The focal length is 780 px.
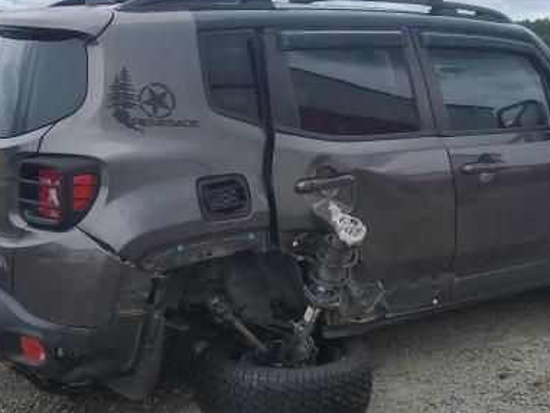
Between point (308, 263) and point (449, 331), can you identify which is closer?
point (308, 263)

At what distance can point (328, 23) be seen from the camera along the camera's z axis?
3.63 metres

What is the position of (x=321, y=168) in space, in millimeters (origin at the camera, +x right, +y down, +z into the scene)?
(204, -169, 3450)

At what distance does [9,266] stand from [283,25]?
1550 mm

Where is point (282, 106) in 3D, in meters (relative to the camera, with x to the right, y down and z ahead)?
(0.03, -0.44, 3.44)

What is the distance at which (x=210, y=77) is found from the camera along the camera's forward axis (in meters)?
3.33

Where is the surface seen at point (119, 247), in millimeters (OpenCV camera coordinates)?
(-592, 157, 3036)

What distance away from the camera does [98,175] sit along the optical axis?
3055mm

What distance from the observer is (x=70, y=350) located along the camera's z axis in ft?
10.2

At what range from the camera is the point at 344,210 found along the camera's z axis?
3508 mm

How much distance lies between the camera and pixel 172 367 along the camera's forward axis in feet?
13.6

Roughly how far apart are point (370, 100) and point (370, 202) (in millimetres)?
501

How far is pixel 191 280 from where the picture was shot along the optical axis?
3.43m

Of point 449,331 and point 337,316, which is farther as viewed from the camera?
point 449,331

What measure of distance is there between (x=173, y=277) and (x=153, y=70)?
86cm

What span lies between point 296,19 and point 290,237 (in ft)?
3.27

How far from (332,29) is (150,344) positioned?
164 cm

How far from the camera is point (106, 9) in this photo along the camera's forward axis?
10.9 feet

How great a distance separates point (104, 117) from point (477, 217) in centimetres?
192

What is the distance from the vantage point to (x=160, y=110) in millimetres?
3198
